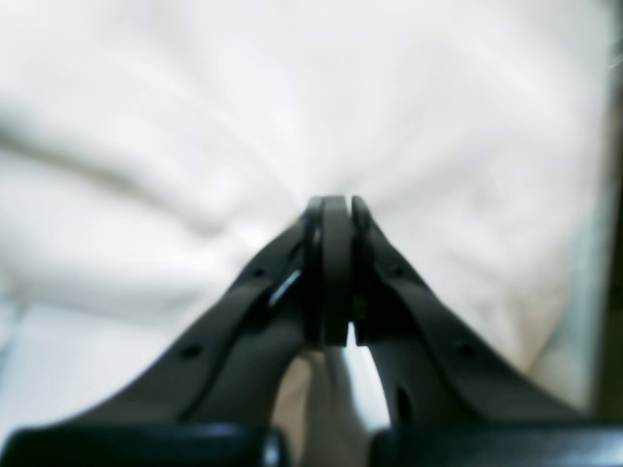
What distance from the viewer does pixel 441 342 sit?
62mm

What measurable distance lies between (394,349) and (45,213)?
0.390 ft

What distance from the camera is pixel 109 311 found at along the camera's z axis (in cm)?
12.0

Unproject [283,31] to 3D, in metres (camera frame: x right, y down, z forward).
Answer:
(-0.014, -0.103, 0.182)

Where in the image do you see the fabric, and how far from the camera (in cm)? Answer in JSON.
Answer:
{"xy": [171, 130], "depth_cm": 14.5}

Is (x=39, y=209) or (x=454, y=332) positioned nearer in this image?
(x=454, y=332)

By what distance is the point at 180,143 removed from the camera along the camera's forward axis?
0.476 ft

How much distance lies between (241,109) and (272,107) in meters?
0.015

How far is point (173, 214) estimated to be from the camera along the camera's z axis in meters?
0.136

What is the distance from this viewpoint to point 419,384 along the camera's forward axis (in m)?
0.068

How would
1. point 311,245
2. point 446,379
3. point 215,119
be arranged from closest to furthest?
point 446,379 < point 311,245 < point 215,119

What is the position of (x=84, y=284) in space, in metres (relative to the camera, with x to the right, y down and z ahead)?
(-0.074, 0.017, 0.120)

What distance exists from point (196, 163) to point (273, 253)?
0.071 metres

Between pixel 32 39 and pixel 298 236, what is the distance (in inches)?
4.96

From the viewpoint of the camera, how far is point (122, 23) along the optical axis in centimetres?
14.9

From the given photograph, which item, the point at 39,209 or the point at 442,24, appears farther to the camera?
the point at 442,24

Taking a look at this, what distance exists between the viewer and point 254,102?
16.4 cm

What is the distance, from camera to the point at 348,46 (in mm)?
198
